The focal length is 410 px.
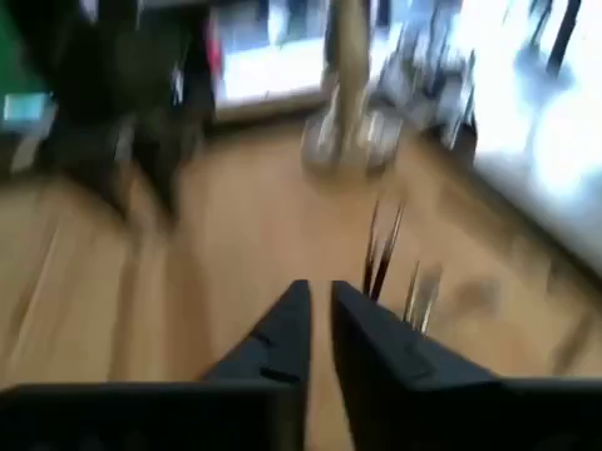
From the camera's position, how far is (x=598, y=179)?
74.50 inches

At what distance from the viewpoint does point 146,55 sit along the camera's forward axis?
0.803 feet

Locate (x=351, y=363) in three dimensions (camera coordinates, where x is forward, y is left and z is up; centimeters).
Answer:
(8.4, -1.0, -2.9)

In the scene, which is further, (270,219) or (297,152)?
(297,152)

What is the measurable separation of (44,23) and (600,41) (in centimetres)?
402.9

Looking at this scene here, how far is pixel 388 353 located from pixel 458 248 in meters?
0.37

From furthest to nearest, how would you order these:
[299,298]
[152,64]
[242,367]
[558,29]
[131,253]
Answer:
[558,29]
[131,253]
[152,64]
[299,298]
[242,367]

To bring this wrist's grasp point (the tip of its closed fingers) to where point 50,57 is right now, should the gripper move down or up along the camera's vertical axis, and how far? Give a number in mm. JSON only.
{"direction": "up", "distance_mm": 123}

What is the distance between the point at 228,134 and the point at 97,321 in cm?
37.4

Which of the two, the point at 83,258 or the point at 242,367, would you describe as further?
the point at 83,258

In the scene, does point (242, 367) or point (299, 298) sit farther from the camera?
point (299, 298)

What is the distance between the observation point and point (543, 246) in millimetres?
402

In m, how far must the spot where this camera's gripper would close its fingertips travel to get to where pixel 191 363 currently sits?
0.26

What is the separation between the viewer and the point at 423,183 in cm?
50.4

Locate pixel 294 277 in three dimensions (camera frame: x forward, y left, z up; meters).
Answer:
(0.397, 0.007, -0.051)

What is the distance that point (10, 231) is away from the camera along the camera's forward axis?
494mm

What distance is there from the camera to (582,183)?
186.9 centimetres

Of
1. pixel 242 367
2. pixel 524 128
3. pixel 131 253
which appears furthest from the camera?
pixel 524 128

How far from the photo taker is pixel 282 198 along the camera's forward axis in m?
0.50

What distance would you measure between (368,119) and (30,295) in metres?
0.44

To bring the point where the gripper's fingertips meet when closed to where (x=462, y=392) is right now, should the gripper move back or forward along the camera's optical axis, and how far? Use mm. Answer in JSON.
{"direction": "back", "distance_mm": 63}

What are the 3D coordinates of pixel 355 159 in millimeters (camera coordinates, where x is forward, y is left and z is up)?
(502, -66, 81)

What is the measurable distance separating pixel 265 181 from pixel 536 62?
334.8cm

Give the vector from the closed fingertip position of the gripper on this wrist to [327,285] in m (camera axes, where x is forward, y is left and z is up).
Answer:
(0.277, -0.018, -0.038)

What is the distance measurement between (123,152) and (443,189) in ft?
1.18

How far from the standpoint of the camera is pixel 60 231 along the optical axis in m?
0.49

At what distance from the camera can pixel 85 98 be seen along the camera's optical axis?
0.843ft
